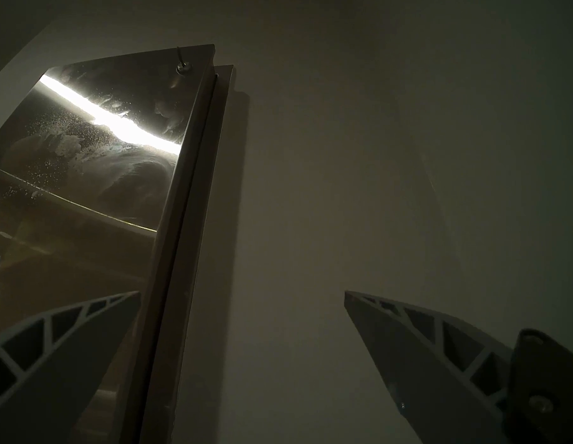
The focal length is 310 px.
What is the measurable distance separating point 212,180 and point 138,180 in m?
0.095

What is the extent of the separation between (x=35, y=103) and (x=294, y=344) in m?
0.484

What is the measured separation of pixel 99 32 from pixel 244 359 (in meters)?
0.813

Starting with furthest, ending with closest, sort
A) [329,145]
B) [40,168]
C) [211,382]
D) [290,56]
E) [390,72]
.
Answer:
1. [290,56]
2. [390,72]
3. [329,145]
4. [40,168]
5. [211,382]

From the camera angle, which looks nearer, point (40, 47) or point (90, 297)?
point (90, 297)

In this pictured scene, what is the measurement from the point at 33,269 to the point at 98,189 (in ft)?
0.314

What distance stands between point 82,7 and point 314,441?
1214 mm

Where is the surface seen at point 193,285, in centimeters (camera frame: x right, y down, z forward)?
(-8.6, 6.1, 28.2)

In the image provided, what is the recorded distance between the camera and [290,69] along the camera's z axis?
0.497 metres

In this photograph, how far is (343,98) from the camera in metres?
0.449

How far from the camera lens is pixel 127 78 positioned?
0.393 metres

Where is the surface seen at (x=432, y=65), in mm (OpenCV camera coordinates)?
(207, -216, 415)

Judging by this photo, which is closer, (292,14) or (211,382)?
(211,382)

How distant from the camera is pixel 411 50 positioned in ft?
1.507

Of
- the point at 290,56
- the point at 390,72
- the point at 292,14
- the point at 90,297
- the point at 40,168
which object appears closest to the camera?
the point at 90,297

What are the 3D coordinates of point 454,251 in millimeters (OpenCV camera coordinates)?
(168, 29, 311)

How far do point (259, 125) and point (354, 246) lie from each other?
0.215 metres

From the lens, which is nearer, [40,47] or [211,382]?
[211,382]

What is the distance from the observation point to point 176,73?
39.4cm

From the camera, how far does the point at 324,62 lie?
0.507 meters

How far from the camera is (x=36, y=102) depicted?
1.230 feet

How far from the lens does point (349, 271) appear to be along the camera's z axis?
0.974 ft

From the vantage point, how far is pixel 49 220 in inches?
10.07
